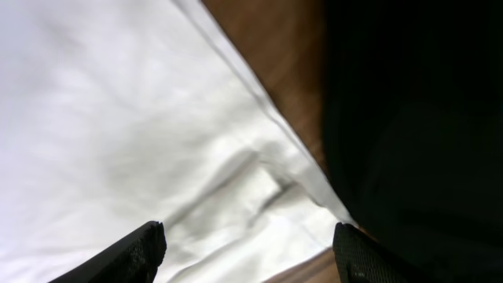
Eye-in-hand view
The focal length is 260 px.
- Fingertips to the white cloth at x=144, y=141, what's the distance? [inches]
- 4.4 inches
